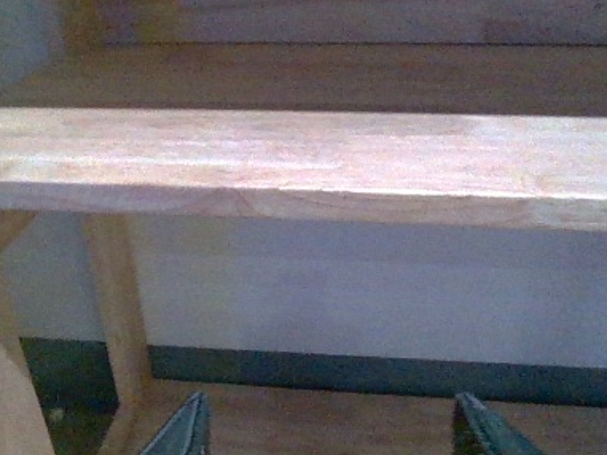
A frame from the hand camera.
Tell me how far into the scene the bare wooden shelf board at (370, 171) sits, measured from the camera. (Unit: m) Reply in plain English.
The depth is 0.297 m.

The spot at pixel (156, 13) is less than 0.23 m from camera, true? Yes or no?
no

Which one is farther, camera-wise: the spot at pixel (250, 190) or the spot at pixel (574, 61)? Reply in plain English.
I'd go with the spot at pixel (574, 61).

